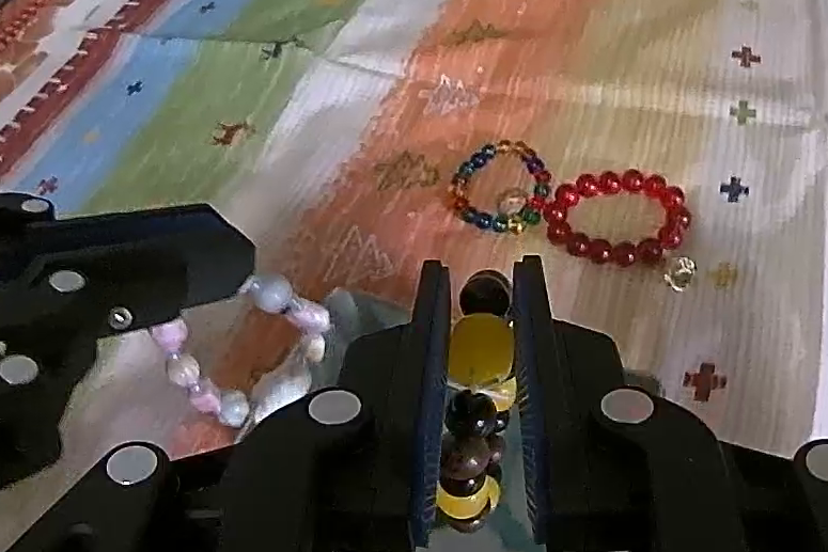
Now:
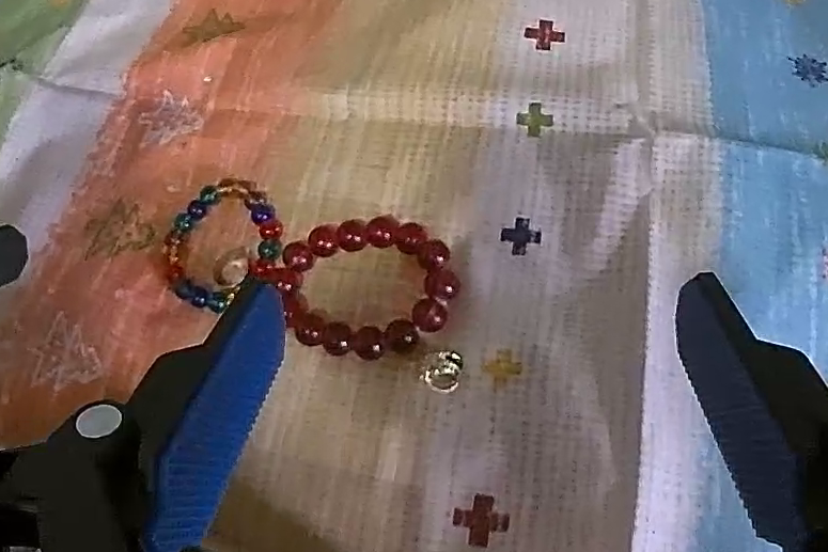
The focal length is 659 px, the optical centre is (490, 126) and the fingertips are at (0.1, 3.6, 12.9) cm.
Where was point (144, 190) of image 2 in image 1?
[428, 146]
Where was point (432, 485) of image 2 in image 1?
[670, 353]
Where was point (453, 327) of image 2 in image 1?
[687, 247]
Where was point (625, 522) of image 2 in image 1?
[811, 386]
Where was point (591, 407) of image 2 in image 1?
[786, 306]
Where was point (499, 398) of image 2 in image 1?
[720, 296]
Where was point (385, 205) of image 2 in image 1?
[633, 164]
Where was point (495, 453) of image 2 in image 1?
[717, 332]
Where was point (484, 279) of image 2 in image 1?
[708, 217]
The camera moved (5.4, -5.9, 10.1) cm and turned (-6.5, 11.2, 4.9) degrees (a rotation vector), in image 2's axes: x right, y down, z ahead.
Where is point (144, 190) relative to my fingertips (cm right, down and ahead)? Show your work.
Match in image 1: (428, 146)
Lens distortion: too large to triangulate
Depth by eye ≈ 29.0 cm
Right of the camera ≈ -17.0 cm
Down from the camera ≈ 3.1 cm
From the fingertips = (right, down, depth) − fingertips = (-17.0, 3.1, 29.0) − (0.1, 3.6, 12.9) = (-17.1, -0.5, 16.1) cm
Is that point where the fingertips would close? no
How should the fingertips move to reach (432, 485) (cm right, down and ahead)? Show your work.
Match in image 1: (670, 353)
Lens distortion: too large to triangulate
Depth by eye ≈ 20.9 cm
Right of the camera ≈ -2.1 cm
Down from the camera ≈ 12.8 cm
From the fingertips = (right, down, depth) − fingertips = (-2.1, 12.8, 20.9) − (0.1, 3.6, 12.9) = (-2.2, 9.2, 8.0) cm
Is that point where the fingertips would close? no
